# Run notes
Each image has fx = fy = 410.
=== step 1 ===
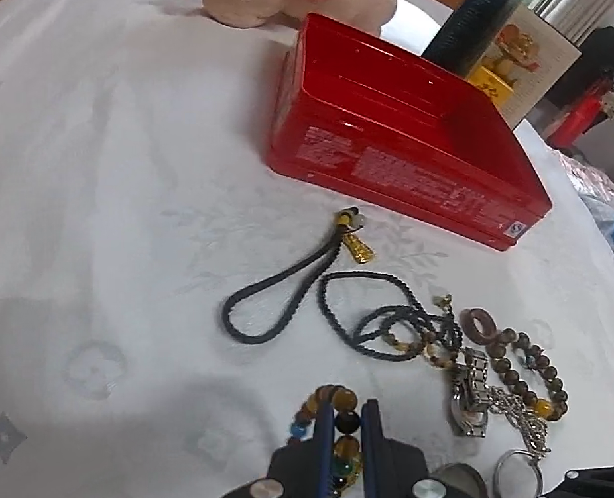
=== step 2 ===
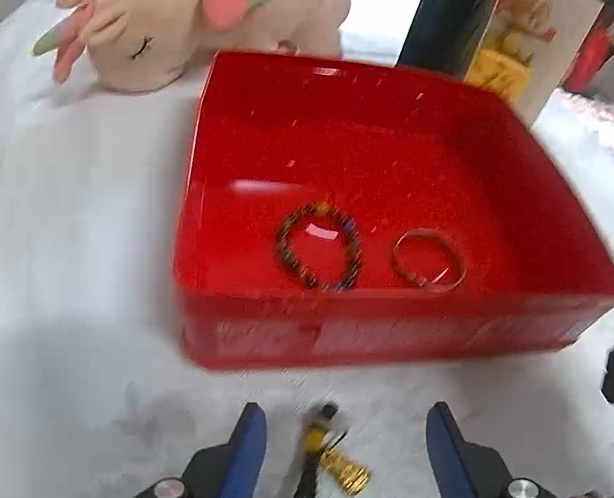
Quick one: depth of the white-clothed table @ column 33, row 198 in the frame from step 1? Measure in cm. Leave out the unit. 21.2
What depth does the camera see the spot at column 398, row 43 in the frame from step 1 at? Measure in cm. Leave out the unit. 69.6
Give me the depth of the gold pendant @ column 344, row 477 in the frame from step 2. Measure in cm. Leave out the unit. 16.5
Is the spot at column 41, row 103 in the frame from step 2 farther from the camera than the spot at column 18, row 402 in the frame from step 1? Yes.
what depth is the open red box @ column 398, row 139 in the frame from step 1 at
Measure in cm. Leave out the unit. 27.7
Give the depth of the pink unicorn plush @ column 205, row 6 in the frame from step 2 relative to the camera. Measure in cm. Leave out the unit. 29.0
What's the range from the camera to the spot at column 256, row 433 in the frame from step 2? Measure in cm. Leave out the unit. 10.6
